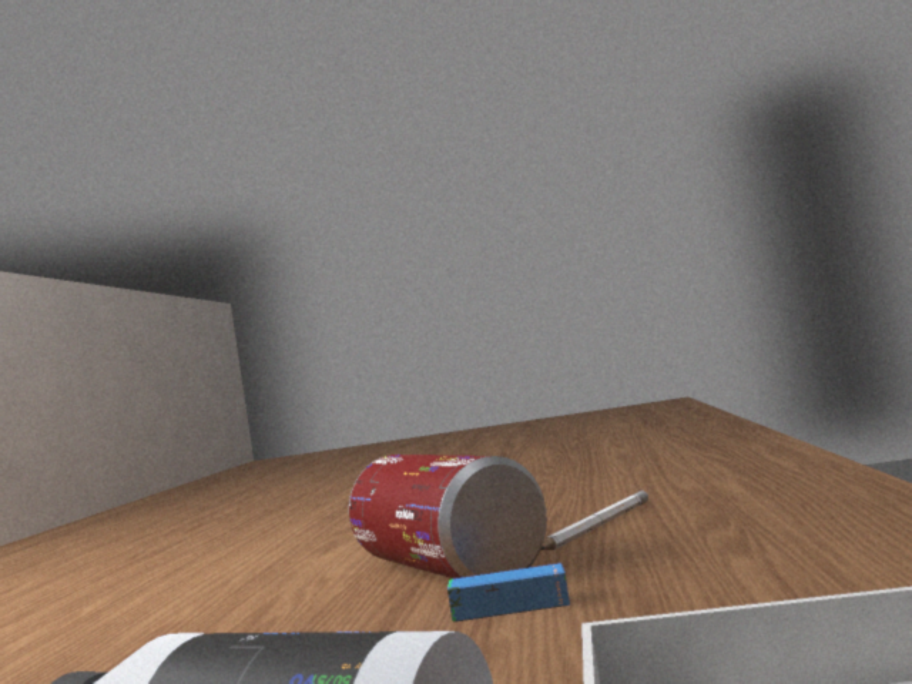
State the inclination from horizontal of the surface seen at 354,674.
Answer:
31°
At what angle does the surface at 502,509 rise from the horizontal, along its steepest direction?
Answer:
90°
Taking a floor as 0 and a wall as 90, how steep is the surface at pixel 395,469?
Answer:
30°
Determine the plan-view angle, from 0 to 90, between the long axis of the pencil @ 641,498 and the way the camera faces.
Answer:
38°
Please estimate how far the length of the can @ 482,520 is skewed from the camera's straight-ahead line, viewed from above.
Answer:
31°
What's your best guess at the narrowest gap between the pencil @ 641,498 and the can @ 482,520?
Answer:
21 millimeters
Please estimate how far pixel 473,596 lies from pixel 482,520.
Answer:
49 millimeters
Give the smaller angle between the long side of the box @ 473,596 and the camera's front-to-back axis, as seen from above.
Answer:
88°
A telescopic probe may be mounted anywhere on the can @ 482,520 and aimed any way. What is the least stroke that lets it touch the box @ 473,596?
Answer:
18 millimeters
